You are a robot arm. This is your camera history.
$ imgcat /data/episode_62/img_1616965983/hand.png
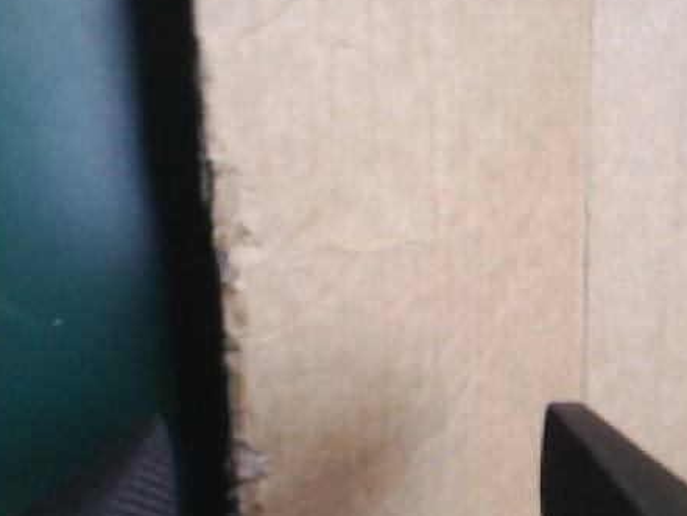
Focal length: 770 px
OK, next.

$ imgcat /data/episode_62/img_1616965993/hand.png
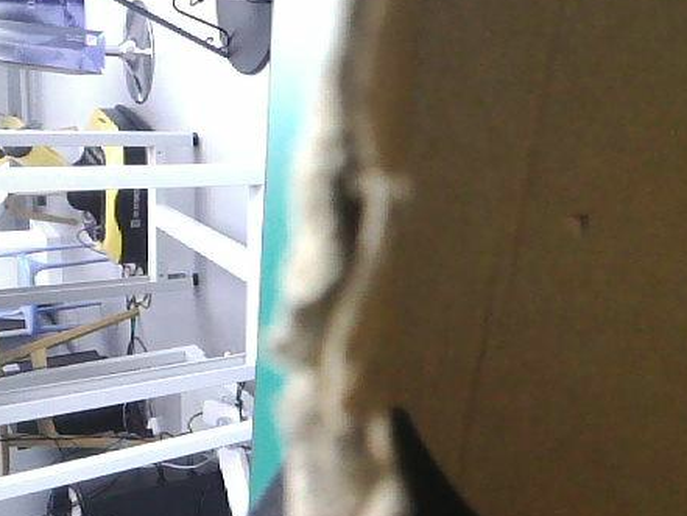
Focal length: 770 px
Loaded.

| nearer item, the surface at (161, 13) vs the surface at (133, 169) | The surface at (133, 169) |
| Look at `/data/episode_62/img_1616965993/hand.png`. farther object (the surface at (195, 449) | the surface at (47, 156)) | The surface at (47, 156) |
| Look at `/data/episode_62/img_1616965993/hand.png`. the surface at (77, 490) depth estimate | 222.7 centimetres |
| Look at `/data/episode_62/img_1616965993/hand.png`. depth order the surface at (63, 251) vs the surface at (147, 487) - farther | The surface at (63, 251) |
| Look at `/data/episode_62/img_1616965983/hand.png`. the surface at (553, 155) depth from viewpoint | 16.8 centimetres |
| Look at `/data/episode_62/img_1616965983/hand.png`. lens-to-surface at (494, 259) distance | 16.2 centimetres |
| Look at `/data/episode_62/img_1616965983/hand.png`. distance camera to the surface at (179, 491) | 14.6 centimetres |
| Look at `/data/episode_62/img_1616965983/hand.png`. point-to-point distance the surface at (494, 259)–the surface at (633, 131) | 4.9 centimetres |
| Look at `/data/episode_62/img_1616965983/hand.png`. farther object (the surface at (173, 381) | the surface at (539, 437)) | The surface at (539, 437) |
